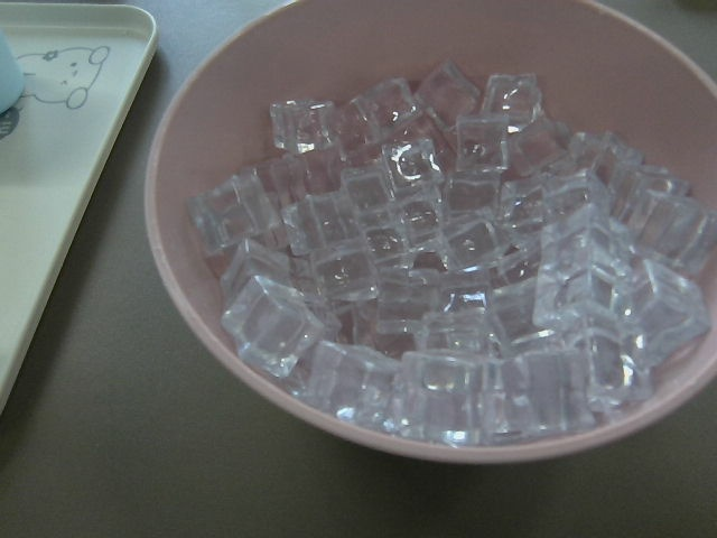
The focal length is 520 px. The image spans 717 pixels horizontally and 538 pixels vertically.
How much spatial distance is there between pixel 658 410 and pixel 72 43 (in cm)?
37.2

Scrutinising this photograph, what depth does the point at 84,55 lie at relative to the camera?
0.32 m

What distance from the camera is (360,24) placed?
224 mm

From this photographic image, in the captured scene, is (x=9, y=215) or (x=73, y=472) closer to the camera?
(x=73, y=472)

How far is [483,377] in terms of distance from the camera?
0.14 metres

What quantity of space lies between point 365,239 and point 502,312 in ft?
0.21

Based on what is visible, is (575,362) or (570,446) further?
(575,362)

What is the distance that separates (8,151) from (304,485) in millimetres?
242

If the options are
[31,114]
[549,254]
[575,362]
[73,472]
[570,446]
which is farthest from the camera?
[31,114]

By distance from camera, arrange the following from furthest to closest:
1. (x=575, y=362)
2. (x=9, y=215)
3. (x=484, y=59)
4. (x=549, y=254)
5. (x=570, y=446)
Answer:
1. (x=9, y=215)
2. (x=484, y=59)
3. (x=549, y=254)
4. (x=575, y=362)
5. (x=570, y=446)

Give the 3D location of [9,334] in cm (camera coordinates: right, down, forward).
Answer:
(-15.4, 2.7, 22.8)

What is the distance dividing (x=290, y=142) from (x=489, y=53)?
0.314 feet

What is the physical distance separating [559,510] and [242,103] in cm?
19.9

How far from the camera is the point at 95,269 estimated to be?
0.832 feet

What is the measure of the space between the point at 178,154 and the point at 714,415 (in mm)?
229

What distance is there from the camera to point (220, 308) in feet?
0.54

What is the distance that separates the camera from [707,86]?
0.18m

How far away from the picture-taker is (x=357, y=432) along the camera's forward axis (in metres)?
0.11

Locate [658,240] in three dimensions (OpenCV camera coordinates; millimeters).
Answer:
(96, -10, 168)

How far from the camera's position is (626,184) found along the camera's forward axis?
0.621 ft

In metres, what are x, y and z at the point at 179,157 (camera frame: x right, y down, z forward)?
(-0.063, -0.040, 0.183)

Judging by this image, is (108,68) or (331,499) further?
(108,68)

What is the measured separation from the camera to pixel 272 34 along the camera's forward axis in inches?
8.30
